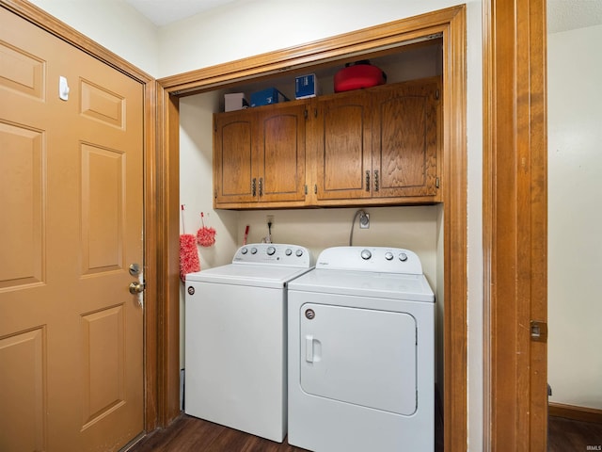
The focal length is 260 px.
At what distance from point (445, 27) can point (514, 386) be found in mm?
1346

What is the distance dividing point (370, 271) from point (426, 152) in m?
0.87

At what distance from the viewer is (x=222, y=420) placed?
1618 mm

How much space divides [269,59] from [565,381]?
1.75 m

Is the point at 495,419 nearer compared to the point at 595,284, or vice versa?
the point at 595,284

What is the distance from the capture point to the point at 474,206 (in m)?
1.03

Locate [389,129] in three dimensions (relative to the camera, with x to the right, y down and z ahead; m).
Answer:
(0.59, -0.64, 1.70)

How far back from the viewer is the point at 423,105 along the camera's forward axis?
1.64m

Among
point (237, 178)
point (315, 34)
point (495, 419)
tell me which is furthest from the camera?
point (237, 178)

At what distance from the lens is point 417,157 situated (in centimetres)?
165

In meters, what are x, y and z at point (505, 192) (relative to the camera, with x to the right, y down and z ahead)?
(0.66, -0.11, 0.83)

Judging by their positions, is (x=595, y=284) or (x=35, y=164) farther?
(x=35, y=164)

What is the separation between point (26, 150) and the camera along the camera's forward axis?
104 centimetres

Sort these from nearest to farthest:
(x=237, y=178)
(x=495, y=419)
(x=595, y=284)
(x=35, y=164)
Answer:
1. (x=595, y=284)
2. (x=495, y=419)
3. (x=35, y=164)
4. (x=237, y=178)

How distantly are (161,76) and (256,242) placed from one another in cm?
143

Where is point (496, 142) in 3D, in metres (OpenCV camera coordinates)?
(0.64, -0.27, 0.85)

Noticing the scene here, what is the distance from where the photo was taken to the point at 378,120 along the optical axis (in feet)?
5.67

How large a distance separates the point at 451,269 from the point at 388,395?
0.72 m

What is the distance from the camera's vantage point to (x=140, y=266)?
60.2 inches

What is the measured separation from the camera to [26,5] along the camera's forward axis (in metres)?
1.02

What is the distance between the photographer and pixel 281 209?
91.5 inches

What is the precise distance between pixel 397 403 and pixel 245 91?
2585 mm

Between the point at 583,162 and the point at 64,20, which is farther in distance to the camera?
the point at 64,20
